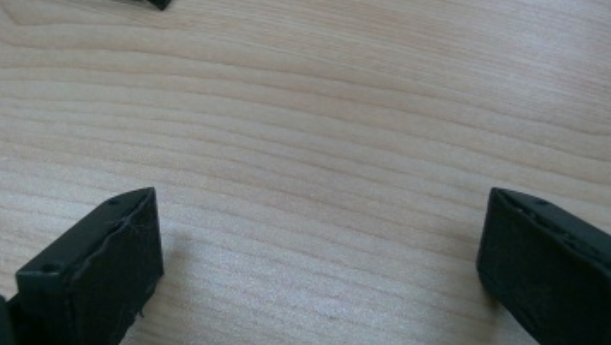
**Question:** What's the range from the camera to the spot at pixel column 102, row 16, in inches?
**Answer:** roughly 5.7in

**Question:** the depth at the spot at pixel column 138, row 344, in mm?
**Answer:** roughly 88mm

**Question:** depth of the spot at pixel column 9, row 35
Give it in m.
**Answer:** roughly 0.138m

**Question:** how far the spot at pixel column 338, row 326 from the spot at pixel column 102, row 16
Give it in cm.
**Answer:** roughly 14.4cm

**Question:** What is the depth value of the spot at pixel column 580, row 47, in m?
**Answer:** roughly 0.145m

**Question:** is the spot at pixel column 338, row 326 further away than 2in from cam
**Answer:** yes

